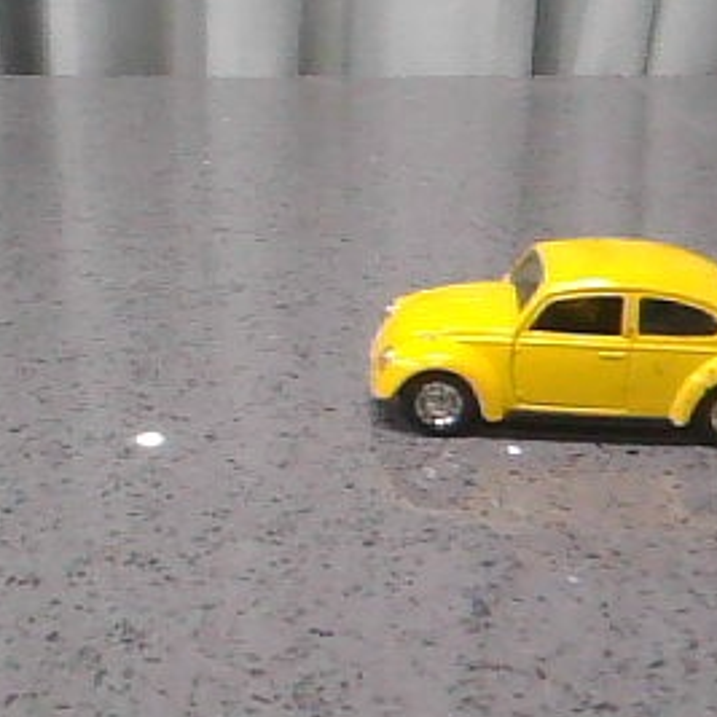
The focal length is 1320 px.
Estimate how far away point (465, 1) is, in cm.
73.6
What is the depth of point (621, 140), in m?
0.762
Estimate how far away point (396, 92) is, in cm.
77.1
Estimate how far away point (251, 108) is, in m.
0.757
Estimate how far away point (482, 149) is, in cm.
76.1
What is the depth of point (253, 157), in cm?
76.9
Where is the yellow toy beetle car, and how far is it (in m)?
(656, 331), 0.303 m
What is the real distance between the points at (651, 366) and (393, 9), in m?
0.513
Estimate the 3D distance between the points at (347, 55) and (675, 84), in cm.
19.7
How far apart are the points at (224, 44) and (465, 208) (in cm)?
16.8
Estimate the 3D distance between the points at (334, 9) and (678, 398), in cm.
57.2
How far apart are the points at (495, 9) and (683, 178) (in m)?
0.151
